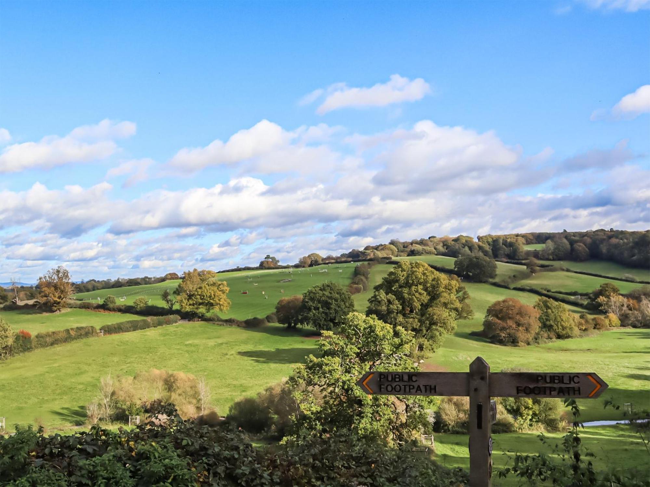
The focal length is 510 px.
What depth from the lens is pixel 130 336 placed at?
193ft

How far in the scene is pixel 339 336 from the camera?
26.7 m

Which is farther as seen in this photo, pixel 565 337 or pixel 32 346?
pixel 565 337

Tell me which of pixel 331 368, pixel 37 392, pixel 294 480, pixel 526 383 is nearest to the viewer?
pixel 526 383

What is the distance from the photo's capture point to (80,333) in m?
57.2

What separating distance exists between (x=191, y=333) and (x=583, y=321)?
5136cm

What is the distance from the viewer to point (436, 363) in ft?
163

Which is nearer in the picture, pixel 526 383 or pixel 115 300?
pixel 526 383

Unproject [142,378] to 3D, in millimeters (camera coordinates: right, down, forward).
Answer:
(-12575, 9305, 35062)

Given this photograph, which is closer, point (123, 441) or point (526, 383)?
point (526, 383)

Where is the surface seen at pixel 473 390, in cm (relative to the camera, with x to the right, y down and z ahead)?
(200, 198, 684)

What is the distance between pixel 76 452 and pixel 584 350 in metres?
61.1

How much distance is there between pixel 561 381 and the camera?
659 cm

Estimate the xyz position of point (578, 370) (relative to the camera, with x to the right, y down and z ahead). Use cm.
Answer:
(2346, 1180, 4719)

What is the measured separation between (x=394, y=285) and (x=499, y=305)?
65.2 feet

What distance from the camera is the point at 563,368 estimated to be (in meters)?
47.7

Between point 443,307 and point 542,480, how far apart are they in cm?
4277

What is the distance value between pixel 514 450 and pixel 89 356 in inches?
1679

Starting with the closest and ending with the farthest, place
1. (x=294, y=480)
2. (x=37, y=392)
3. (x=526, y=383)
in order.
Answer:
(x=526, y=383), (x=294, y=480), (x=37, y=392)

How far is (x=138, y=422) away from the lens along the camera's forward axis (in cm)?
3294

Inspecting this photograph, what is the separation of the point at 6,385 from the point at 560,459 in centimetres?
4260

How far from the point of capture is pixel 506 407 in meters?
32.7

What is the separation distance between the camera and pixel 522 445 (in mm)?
28328
